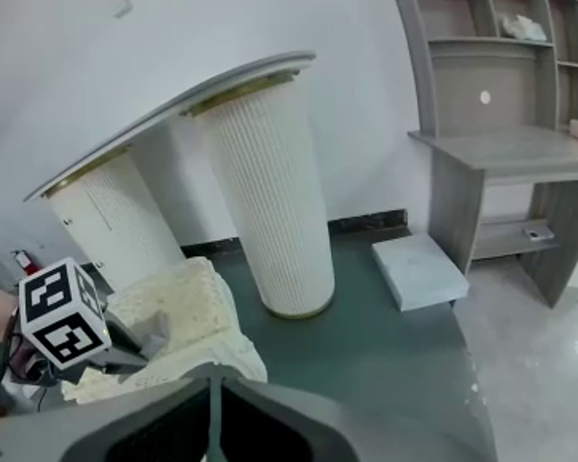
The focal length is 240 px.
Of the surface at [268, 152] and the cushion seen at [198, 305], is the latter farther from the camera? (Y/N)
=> N
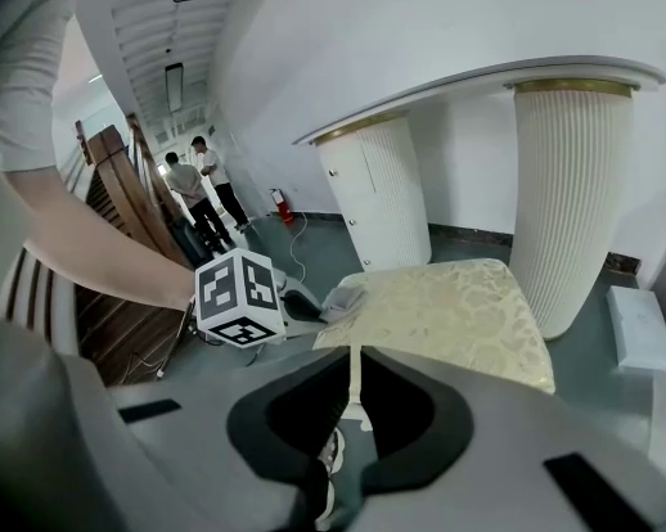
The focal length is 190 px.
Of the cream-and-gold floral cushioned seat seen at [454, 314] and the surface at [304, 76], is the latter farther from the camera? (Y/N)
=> Y
